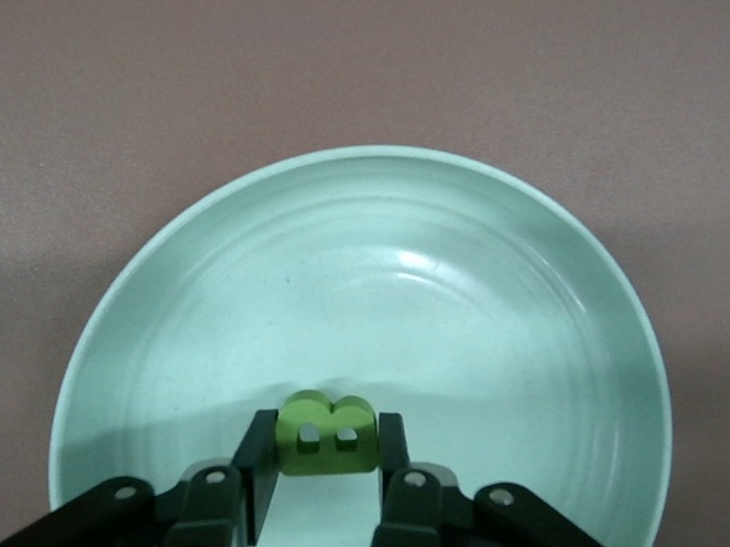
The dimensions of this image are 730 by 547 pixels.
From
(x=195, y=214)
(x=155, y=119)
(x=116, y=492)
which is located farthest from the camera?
(x=155, y=119)

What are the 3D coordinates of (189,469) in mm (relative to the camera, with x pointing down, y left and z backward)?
(52, 47, -131)

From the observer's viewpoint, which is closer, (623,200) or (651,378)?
(651,378)

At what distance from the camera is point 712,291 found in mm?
199

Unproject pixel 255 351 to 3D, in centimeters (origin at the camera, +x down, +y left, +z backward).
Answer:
(2.6, 3.7, -16.9)

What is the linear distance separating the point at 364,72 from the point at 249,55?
0.131 ft

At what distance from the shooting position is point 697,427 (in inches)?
7.94

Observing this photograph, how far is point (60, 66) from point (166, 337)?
96 millimetres

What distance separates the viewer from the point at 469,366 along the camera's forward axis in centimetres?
18.0

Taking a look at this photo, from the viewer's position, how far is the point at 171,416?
0.539 ft

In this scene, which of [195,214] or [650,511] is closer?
[195,214]

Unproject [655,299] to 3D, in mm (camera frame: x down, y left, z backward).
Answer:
(10, -115, -195)

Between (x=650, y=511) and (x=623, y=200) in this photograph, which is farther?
(x=623, y=200)

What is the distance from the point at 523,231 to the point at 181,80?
0.414ft

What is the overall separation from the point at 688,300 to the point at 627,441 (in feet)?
0.212

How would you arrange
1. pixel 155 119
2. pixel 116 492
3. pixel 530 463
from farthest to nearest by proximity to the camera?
pixel 530 463, pixel 155 119, pixel 116 492

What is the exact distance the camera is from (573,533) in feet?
0.325

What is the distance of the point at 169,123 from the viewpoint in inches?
6.50

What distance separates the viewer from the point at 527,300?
177 mm

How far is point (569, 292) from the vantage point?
173mm

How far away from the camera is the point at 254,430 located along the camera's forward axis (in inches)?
5.88

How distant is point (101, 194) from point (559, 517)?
162mm

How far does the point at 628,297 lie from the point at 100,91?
0.619 feet
